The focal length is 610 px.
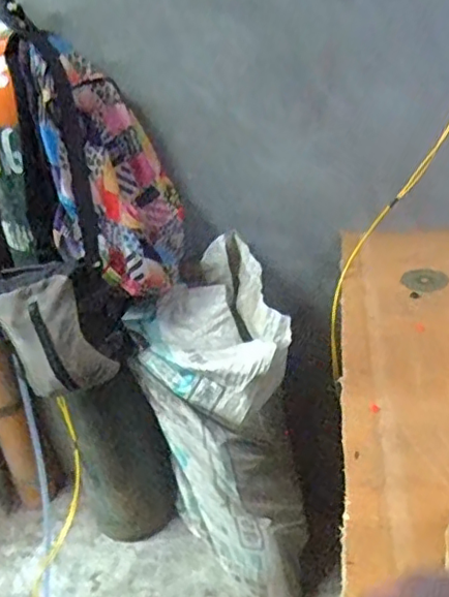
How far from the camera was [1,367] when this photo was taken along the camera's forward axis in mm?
1595

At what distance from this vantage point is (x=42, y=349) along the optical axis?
1197mm

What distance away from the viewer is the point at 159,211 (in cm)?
127.8

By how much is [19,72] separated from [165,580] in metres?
1.25

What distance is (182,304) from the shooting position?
130.1cm

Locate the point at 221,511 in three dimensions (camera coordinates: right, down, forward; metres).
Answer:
(-0.006, 0.489, 1.392)

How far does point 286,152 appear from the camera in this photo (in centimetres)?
131.7

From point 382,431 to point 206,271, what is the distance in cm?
66.4

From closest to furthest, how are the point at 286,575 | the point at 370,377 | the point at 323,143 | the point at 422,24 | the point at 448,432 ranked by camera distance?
the point at 448,432
the point at 370,377
the point at 422,24
the point at 323,143
the point at 286,575

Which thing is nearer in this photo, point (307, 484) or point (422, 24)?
point (422, 24)

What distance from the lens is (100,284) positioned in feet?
3.92

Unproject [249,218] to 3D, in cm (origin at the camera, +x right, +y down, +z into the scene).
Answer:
(5.9, -18.6, 142.9)

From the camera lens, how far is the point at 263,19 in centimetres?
113.0

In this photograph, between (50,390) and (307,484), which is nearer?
(50,390)

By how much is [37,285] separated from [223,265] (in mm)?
413

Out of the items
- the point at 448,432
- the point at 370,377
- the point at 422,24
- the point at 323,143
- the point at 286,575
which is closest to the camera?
the point at 448,432

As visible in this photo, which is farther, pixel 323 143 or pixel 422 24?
pixel 323 143

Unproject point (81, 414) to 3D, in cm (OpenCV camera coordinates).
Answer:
(-34.4, 28.0, 148.6)

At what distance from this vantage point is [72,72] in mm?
1126

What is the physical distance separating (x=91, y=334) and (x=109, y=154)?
13.63 inches

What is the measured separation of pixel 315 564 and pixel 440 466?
867mm

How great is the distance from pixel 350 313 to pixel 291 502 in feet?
1.92

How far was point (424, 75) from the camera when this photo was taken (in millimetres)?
1227
